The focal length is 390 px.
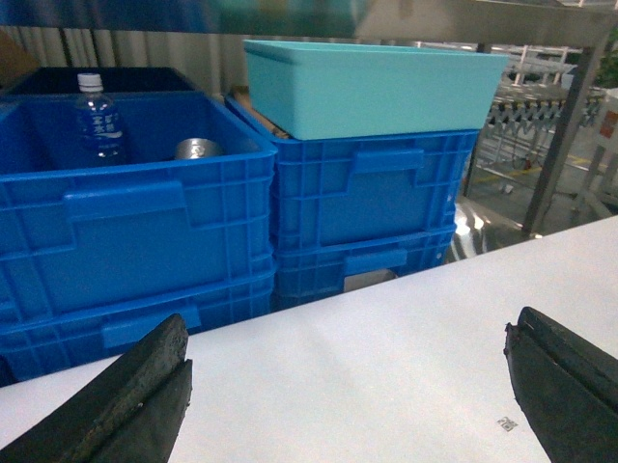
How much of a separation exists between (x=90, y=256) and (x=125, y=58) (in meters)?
1.65

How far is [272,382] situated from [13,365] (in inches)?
11.00

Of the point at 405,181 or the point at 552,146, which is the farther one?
the point at 552,146

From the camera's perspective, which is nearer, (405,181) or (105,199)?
(105,199)

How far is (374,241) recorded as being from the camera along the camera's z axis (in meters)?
0.59

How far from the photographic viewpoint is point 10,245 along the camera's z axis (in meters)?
0.36

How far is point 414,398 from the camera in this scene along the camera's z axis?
1.314ft

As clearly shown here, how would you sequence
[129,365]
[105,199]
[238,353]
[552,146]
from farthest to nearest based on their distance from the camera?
[552,146]
[238,353]
[105,199]
[129,365]

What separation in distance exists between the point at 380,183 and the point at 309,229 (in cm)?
12.0

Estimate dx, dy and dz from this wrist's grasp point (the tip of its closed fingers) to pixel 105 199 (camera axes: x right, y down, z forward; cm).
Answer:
(-20.5, -6.1, 25.8)

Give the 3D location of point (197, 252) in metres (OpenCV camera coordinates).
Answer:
(-0.137, 0.013, 0.440)

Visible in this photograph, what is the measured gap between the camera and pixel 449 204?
62.8 centimetres

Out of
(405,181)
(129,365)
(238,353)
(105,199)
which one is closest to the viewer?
(129,365)

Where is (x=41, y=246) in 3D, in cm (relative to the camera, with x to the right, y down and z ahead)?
(-26.4, 0.6, 36.9)

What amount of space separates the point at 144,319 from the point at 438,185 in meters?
0.44

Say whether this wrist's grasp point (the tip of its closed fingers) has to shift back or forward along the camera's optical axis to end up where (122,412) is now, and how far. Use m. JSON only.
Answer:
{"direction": "back", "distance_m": 0.024}

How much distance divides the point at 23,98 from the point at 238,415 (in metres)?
0.62

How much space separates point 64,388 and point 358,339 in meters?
0.32

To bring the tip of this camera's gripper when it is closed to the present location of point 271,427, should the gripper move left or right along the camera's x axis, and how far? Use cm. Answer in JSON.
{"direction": "left", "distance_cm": 5.3}

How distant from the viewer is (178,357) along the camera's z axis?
95mm

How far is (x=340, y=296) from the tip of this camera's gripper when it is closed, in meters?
0.45

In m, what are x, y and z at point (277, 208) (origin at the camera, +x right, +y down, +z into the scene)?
(-0.054, -0.042, 0.519)

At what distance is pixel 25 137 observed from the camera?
0.61m

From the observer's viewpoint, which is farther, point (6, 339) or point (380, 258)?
point (380, 258)

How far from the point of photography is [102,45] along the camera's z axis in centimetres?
162.1

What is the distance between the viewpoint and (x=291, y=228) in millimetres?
531

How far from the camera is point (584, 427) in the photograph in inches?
2.89
